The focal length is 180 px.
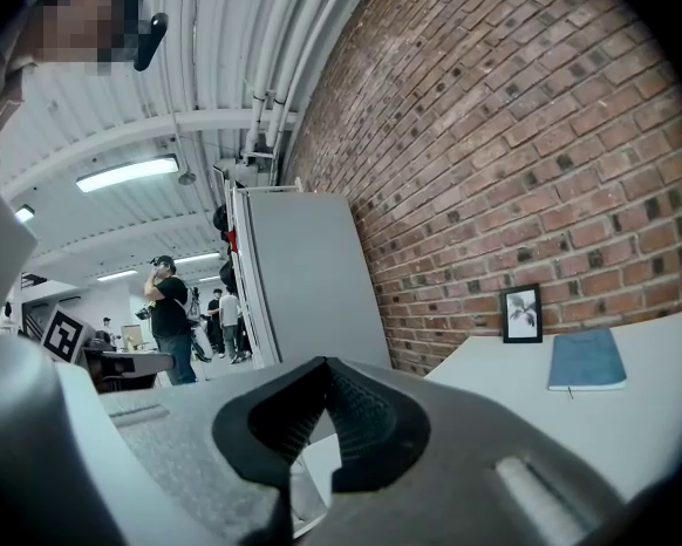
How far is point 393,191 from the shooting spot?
0.708m

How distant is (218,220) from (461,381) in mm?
1485

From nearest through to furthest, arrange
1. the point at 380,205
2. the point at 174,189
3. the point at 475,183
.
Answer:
the point at 475,183
the point at 380,205
the point at 174,189

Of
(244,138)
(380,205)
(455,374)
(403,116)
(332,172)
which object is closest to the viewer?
(455,374)

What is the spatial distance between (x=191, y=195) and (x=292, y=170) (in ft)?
6.008

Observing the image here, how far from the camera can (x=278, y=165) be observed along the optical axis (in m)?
1.891

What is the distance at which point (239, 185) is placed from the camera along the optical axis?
1710mm

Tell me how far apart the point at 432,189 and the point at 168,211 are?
3679 mm

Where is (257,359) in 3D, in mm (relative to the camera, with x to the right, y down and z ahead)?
(-509, 534, 956)

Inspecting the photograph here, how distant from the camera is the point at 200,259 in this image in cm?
349.1

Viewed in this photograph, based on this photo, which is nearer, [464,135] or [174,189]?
[464,135]

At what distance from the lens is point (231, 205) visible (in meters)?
1.074

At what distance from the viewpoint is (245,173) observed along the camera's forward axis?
5.638 ft

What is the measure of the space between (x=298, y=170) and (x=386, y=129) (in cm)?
114.2

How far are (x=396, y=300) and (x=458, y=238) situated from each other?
1.310ft

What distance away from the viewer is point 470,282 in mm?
512

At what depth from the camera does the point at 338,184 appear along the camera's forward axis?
1.038m

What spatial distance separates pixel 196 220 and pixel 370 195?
328.6 cm

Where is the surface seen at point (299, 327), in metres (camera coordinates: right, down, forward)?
(-0.154, 0.205, 0.635)

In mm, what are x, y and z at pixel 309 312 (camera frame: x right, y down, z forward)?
(-119, 152, 667)

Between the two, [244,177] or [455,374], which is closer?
[455,374]

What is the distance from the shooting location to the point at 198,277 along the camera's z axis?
147.45 inches

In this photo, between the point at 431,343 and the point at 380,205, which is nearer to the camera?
the point at 431,343
